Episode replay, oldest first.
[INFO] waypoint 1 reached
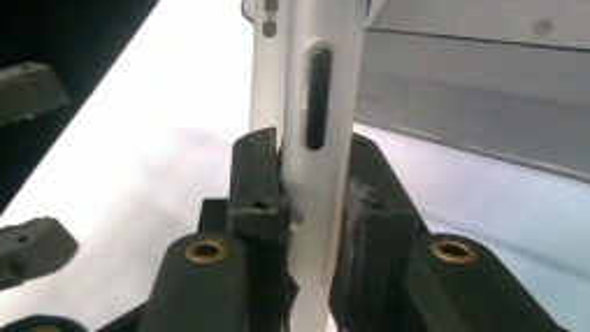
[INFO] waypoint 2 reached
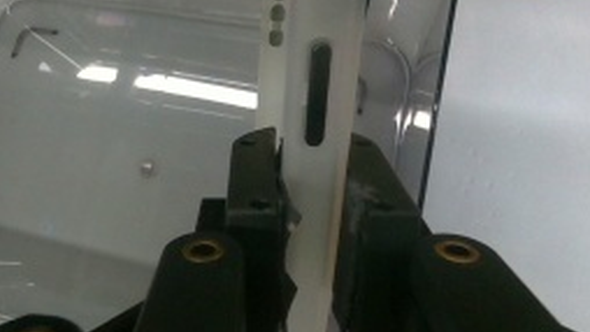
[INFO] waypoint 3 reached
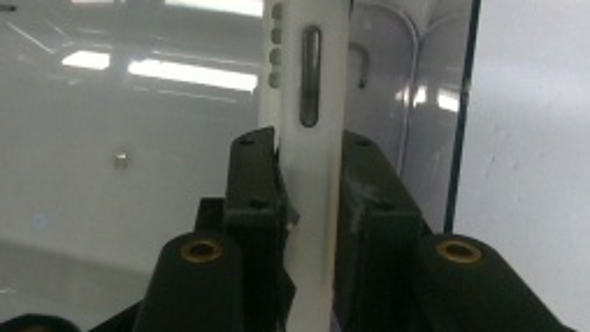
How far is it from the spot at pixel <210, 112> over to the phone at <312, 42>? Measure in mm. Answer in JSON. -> {"estimate_mm": 143}
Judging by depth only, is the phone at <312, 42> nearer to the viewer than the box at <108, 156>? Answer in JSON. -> {"estimate": true}
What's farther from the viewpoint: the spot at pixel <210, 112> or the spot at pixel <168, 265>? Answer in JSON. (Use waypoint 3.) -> {"estimate": "spot at pixel <210, 112>"}
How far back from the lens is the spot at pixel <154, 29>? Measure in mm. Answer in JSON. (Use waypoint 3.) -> {"estimate_mm": 217}
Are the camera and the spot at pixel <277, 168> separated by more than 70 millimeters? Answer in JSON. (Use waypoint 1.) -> {"estimate": true}
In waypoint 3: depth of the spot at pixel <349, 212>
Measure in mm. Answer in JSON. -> {"estimate_mm": 81}
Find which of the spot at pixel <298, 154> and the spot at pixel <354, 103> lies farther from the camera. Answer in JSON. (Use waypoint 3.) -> {"estimate": "spot at pixel <354, 103>"}
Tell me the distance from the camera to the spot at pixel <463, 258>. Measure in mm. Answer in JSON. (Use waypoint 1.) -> {"estimate_mm": 74}
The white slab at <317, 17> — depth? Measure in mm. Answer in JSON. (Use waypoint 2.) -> {"estimate_mm": 69}
